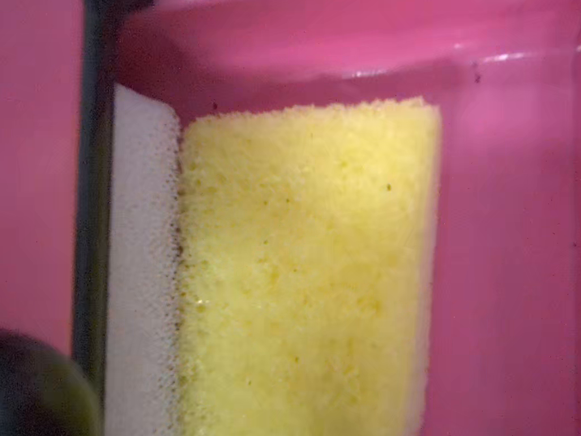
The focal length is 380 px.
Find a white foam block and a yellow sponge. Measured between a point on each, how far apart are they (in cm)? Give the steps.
White foam block: at (140, 383), depth ~ 9.6 cm
Yellow sponge: at (305, 185), depth ~ 10.6 cm
Difference across the image ~ 6.3 cm
Depth difference = 10.6 - 9.6 = 1.0 cm
Total distance = sqrt(difference across the image**2 + depth difference**2) = sqrt(6.3**2 + 1.0**2) = 6.4 cm
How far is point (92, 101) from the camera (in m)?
0.08
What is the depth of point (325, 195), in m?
0.10
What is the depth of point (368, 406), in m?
0.10
